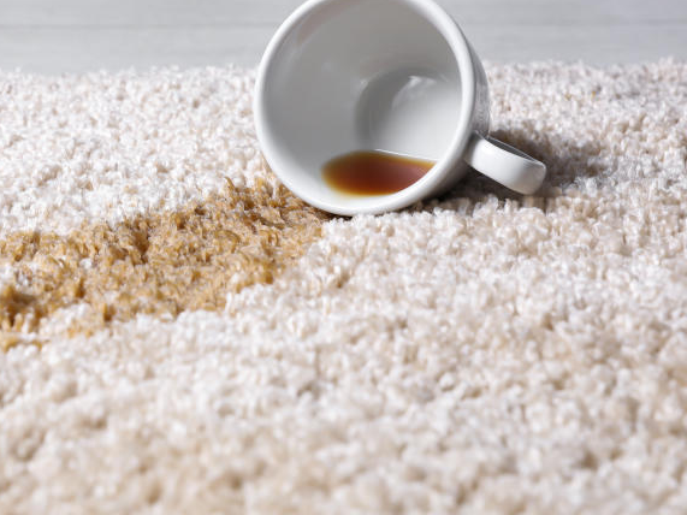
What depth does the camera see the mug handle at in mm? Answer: 590 millimetres
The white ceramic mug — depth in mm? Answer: 655 millimetres
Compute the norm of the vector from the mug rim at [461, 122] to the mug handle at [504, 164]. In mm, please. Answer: 21 millimetres
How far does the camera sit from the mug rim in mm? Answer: 593 millimetres
